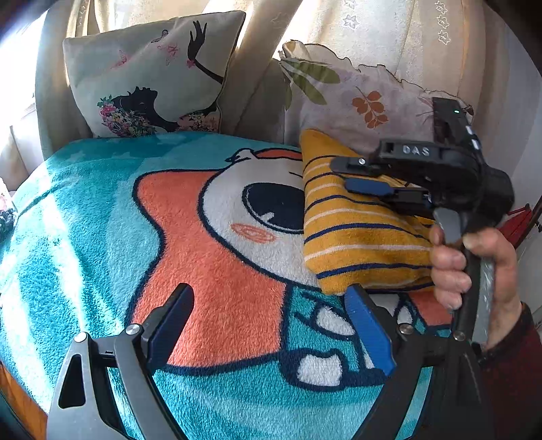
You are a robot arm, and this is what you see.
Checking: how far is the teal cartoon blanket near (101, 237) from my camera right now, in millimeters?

182 millimeters

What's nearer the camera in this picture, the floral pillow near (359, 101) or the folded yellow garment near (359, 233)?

The folded yellow garment

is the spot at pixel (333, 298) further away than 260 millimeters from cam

No

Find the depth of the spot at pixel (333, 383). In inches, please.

5.0 inches

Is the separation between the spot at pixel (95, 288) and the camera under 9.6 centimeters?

No

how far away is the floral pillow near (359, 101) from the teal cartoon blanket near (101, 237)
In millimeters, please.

454 millimeters

